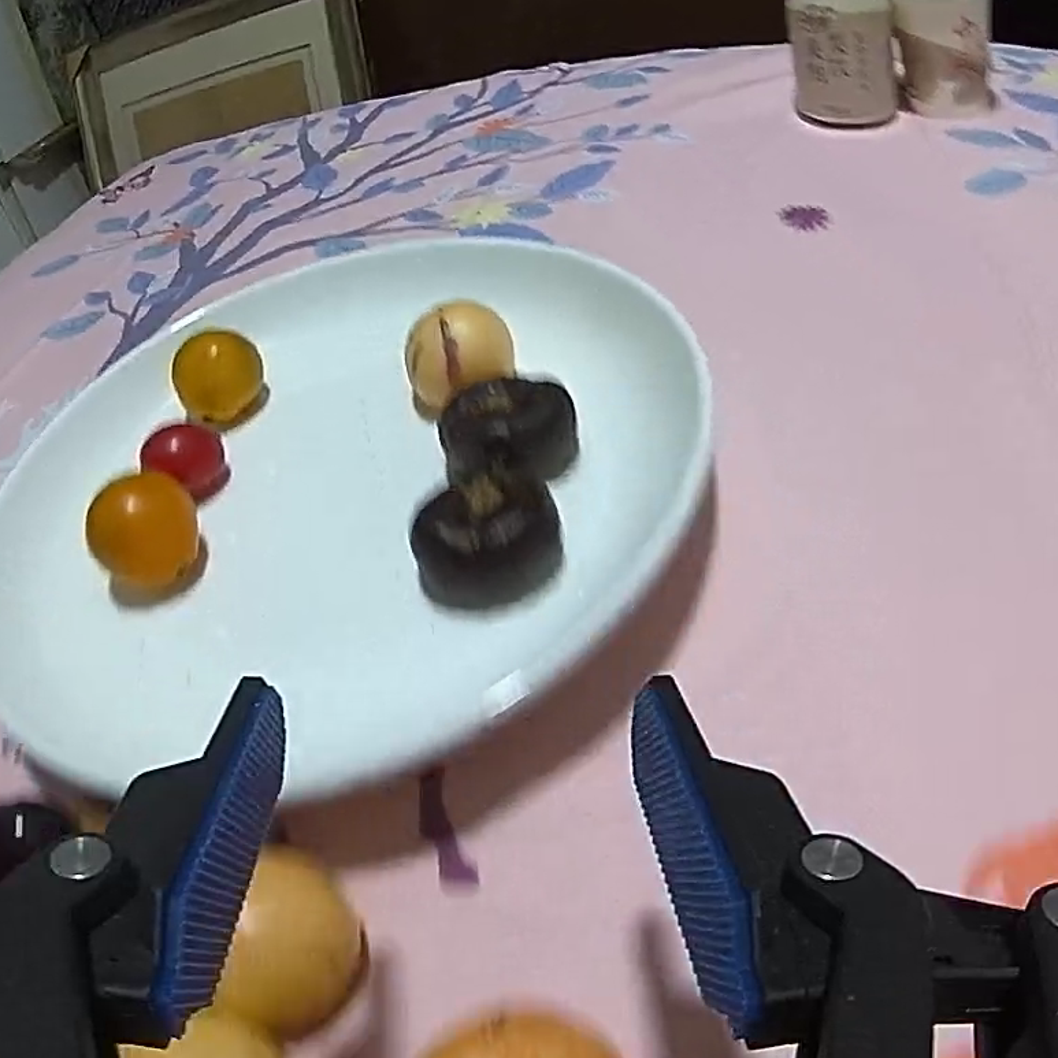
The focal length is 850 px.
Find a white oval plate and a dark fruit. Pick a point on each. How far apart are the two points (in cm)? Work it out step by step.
White oval plate: pixel (307, 598), depth: about 25.2 cm
Dark fruit: pixel (505, 419), depth: about 25.3 cm
Offset in the image plane: about 8.1 cm
Depth offset = 25.3 - 25.2 = 0.1 cm
Distance = sqrt(offset in the image plane^2 + depth offset^2) = sqrt(8.1^2 + 0.1^2) = 8.1 cm
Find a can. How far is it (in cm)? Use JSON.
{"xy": [832, 11], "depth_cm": 38.8}
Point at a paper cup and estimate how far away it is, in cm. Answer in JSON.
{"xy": [938, 11], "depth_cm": 37.0}
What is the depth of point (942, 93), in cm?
40.8
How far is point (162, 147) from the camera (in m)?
1.461
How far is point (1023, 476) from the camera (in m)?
0.219
